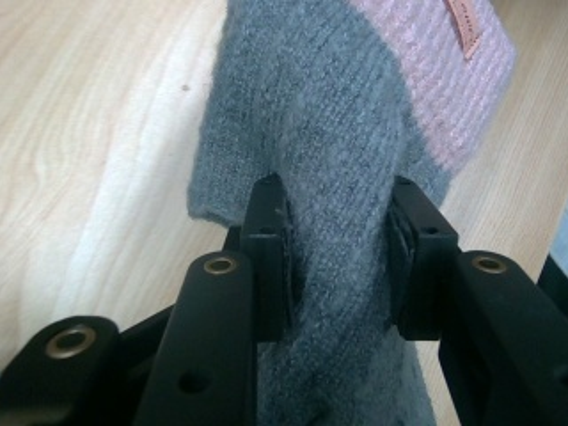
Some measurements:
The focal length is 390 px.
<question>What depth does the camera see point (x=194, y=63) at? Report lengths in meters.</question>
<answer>0.231 meters</answer>
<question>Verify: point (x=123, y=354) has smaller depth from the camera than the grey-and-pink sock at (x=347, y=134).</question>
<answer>yes</answer>
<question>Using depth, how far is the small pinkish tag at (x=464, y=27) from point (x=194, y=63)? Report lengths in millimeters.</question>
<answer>165 millimeters</answer>
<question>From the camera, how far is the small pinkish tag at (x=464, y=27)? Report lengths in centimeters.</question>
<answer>11.0 centimeters</answer>
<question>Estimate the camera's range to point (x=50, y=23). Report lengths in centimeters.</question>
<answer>23.2 centimeters</answer>
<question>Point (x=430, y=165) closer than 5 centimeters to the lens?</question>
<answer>no</answer>
